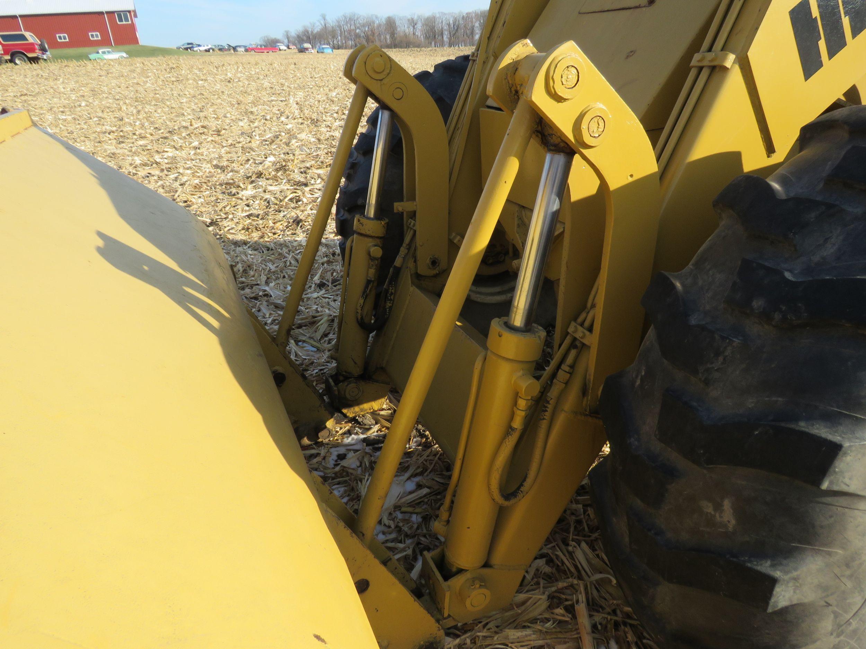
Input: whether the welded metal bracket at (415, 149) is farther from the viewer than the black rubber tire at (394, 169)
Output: no
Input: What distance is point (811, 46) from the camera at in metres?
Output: 2.00
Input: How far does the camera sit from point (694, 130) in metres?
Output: 1.99
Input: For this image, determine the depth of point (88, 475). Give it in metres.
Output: 1.48
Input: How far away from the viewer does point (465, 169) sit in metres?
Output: 2.87
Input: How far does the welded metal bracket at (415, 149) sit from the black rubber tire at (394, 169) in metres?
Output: 0.47
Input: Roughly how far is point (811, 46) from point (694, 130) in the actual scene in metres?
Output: 0.35
